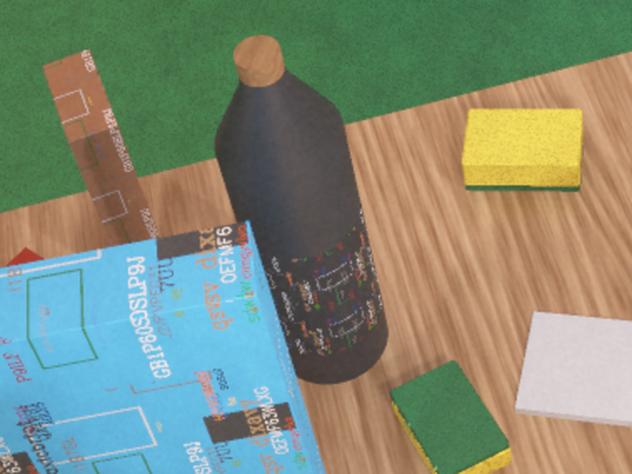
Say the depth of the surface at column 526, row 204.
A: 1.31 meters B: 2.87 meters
A
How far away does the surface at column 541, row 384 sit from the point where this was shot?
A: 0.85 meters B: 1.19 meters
B
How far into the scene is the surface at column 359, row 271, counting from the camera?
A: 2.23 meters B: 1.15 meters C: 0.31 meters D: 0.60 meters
B
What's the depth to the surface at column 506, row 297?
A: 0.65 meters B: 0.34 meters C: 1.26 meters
C
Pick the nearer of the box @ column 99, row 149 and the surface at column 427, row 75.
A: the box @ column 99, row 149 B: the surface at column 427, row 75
A
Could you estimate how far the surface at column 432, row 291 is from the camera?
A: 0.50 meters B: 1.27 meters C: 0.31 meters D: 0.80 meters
B
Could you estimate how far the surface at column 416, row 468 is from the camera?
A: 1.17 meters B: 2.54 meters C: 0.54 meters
A
